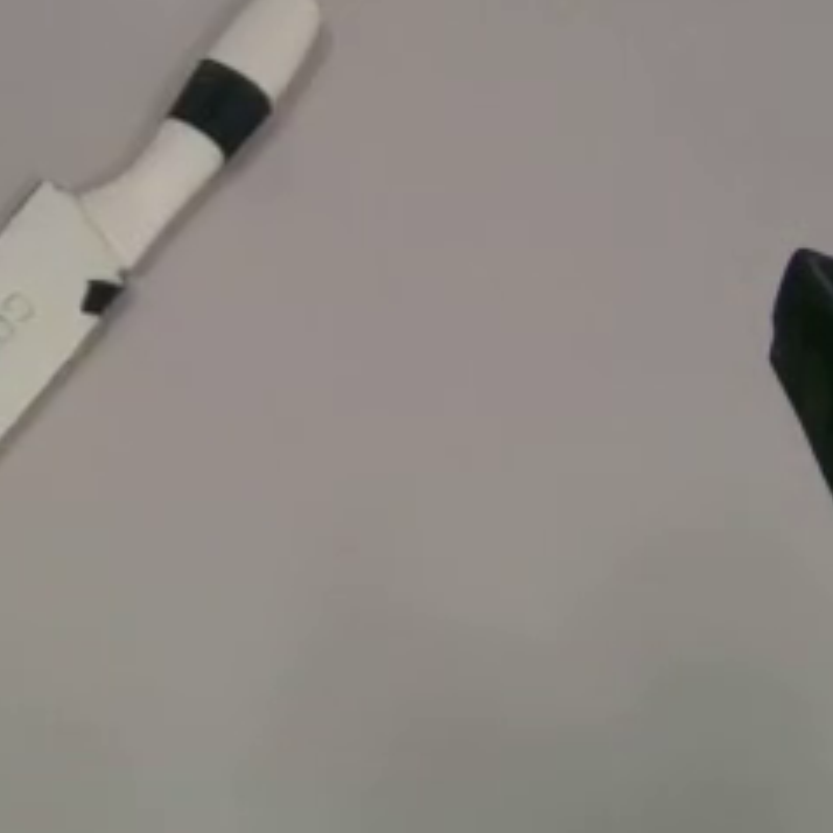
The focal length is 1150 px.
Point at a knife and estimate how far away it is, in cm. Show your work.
Pixel: (15, 316)
Edge pixels: (6, 225), (107, 312)
Size in pixels = √((107 − 6)² + (312 − 225)²) = 133 px
True size ≈ 3.9 cm
Depth = focal length × true size ÷ size in pixels = 1150 × 3.9 ÷ 133 = 33.7 cm
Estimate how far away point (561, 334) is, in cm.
36.3
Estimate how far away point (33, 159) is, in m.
0.345
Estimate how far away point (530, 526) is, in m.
0.351
